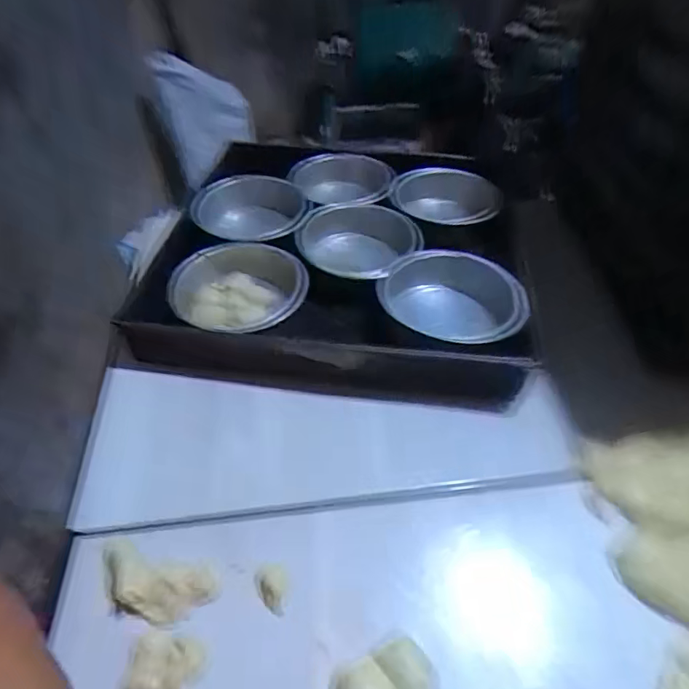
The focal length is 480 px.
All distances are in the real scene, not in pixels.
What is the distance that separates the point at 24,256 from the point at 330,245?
33.16 inches

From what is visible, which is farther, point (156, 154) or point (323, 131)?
point (323, 131)

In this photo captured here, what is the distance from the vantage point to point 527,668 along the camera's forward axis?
1.170 ft

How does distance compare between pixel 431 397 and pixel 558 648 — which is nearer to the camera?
pixel 558 648

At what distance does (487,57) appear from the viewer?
2.16 meters

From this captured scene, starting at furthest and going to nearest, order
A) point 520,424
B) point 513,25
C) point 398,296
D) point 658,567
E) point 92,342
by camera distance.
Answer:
point 513,25, point 92,342, point 398,296, point 520,424, point 658,567

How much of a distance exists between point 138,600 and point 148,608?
0.035ft

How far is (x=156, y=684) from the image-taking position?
0.34 m

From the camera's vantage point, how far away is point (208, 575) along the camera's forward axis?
0.38 meters

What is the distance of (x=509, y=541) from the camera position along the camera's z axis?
16.49 inches

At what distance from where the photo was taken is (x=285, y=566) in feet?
1.32

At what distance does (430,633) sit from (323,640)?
0.276 ft

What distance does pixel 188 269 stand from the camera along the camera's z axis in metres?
0.59

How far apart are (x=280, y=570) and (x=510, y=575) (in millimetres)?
193

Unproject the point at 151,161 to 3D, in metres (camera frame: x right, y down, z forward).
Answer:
(-0.822, -0.781, 2.035)

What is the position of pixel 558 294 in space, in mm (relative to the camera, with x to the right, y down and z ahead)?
(231, -54, 514)

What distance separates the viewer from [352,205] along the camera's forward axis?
0.70 meters

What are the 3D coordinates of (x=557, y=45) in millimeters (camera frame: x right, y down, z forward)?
(811, -1138, 1815)

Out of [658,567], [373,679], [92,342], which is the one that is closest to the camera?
[373,679]

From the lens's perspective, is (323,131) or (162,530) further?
(323,131)

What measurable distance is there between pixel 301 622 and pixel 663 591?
0.958 feet

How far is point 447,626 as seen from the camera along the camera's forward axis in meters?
0.38

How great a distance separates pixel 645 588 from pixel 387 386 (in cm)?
28.9
